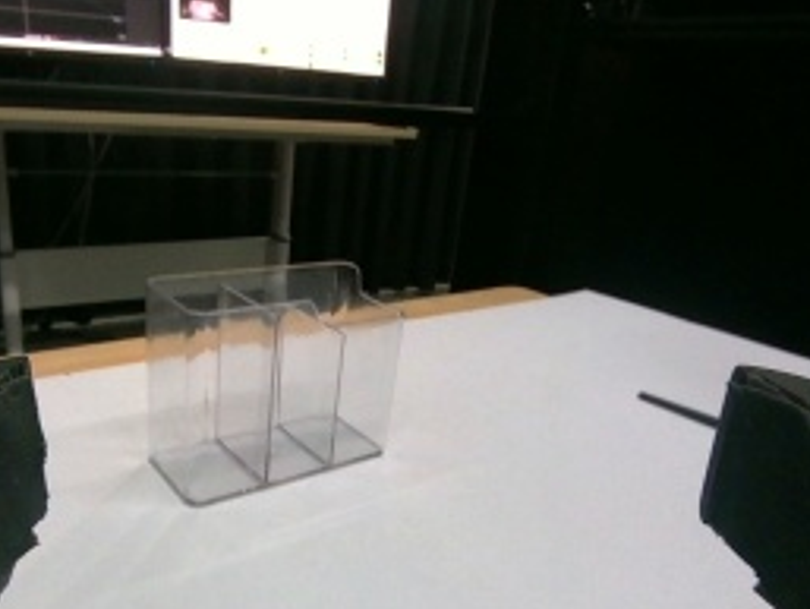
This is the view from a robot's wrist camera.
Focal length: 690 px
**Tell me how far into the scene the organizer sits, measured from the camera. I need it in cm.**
33.0 centimetres

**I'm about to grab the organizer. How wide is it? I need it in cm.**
13.3 centimetres

